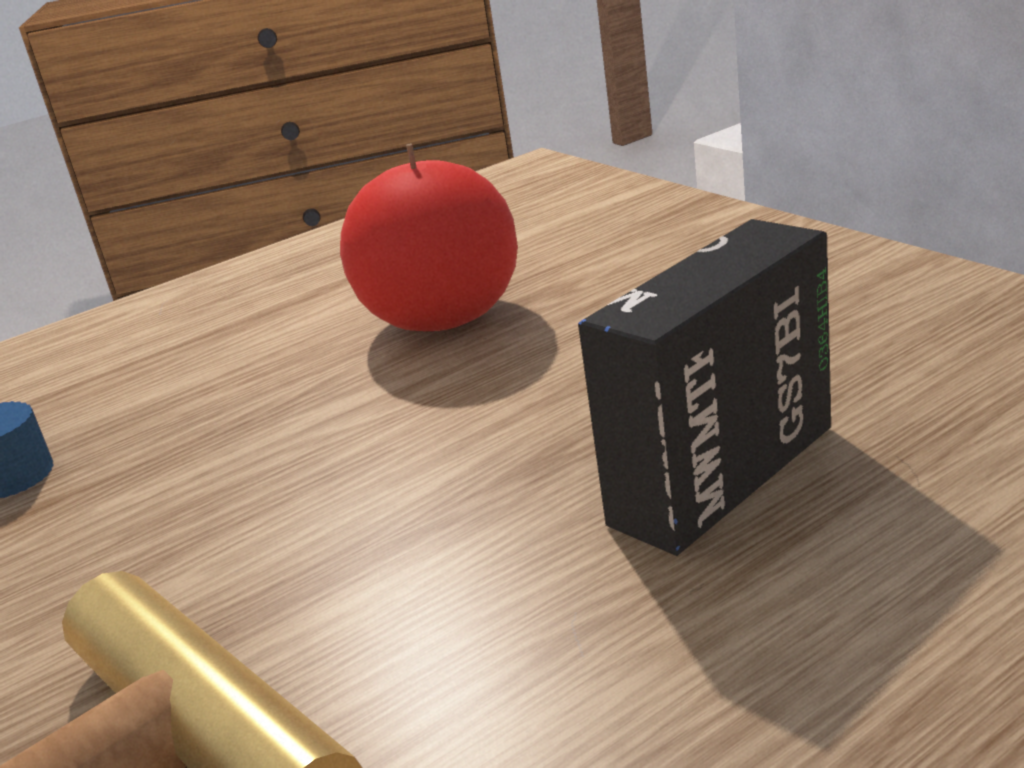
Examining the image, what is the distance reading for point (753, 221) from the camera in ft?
1.203

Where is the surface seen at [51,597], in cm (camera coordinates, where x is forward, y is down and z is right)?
(36.7, 6.9, -14.8)

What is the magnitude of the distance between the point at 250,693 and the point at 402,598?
7.2 centimetres

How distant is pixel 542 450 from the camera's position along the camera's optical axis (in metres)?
0.401

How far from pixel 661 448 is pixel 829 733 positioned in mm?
88

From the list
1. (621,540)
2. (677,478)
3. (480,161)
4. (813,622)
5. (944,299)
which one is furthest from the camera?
(480,161)

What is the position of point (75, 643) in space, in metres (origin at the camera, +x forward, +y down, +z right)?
(0.318, 0.072, -0.122)

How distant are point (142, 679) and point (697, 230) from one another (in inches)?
14.19

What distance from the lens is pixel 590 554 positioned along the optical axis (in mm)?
344

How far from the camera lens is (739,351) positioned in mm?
333

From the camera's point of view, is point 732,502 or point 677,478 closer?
point 677,478

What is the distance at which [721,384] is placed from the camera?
330mm

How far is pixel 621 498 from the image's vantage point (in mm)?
343

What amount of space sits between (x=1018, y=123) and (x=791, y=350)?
1.243ft

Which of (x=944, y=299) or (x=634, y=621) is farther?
(x=944, y=299)

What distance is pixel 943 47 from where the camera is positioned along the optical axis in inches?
26.21

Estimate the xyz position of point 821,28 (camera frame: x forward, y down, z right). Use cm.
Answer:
(73.4, -22.9, 19.9)

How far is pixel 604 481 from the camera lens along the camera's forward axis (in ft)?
1.132

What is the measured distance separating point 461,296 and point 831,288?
15.6 cm

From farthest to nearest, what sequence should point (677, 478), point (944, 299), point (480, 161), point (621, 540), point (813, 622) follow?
point (480, 161) → point (944, 299) → point (621, 540) → point (677, 478) → point (813, 622)

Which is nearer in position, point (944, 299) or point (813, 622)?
point (813, 622)

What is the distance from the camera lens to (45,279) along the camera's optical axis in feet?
9.032

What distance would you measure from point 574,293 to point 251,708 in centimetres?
28.7
